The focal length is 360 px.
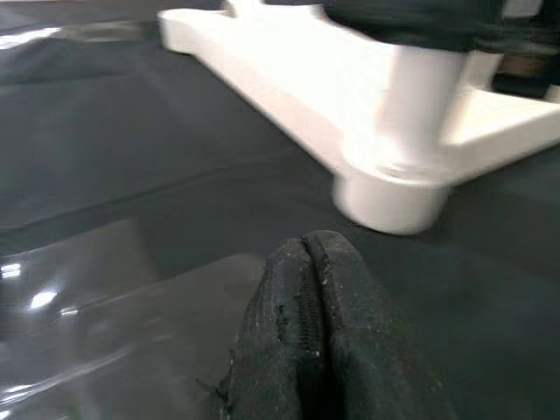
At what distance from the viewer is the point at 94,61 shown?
1.209 feet

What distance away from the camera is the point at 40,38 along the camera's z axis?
41.1 centimetres

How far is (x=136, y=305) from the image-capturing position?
0.503 feet

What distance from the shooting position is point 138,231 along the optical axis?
0.617 ft

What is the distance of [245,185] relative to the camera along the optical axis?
0.733 ft

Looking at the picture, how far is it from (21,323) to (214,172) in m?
0.128

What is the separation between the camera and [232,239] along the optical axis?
0.187 metres

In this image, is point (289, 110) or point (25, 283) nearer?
point (25, 283)

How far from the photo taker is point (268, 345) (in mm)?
61

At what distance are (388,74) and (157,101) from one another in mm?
216

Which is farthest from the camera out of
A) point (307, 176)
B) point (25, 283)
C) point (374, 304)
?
point (307, 176)

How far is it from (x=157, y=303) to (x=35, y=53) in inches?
14.54

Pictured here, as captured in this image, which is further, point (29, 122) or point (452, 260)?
point (29, 122)

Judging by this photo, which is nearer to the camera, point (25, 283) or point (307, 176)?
point (25, 283)

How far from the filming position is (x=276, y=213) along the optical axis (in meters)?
0.204

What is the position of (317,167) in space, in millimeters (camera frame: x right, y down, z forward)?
(22, -28, 240)

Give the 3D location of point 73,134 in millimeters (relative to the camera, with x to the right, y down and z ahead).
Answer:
(-153, -55, 258)

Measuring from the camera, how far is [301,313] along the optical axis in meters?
0.066

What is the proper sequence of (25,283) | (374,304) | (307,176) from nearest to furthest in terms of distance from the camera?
(374,304) → (25,283) → (307,176)

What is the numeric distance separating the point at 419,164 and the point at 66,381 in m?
0.171

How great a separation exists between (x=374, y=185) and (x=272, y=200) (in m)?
0.063

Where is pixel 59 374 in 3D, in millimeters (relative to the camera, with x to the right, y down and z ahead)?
(-82, 60, 129)

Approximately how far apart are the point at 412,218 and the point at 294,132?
11.5 centimetres
